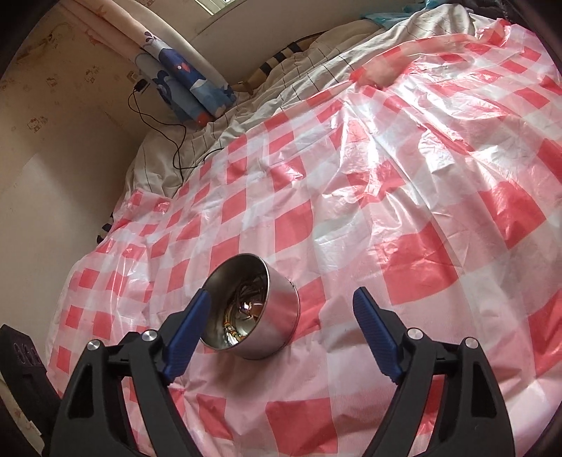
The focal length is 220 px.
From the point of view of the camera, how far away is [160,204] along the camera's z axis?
617 millimetres

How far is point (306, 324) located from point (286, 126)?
39.3 cm

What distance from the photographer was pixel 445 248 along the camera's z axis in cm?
12.4

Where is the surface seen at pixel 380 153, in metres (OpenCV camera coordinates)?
(0.116, -0.098, 0.225)

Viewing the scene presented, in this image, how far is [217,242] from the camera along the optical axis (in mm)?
326

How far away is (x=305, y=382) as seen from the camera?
134mm

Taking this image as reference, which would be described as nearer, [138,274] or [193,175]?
[138,274]

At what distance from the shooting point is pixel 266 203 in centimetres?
31.1

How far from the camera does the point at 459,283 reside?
0.106 metres

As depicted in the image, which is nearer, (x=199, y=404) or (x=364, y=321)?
(x=364, y=321)

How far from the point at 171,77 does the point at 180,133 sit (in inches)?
9.18

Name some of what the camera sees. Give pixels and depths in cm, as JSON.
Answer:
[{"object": "jewelry", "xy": [247, 309], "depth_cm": 22.0}, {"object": "tin", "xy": [266, 327], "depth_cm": 16.0}]

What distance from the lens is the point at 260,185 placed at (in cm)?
34.9

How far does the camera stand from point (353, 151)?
0.825 feet

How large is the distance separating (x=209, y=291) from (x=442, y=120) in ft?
1.130

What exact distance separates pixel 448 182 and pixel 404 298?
0.104 m

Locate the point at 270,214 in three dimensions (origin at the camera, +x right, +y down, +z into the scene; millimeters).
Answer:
(-16, -29, 292)

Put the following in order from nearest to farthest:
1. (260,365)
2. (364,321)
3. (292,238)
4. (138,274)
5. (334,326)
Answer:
1. (364,321)
2. (334,326)
3. (260,365)
4. (292,238)
5. (138,274)
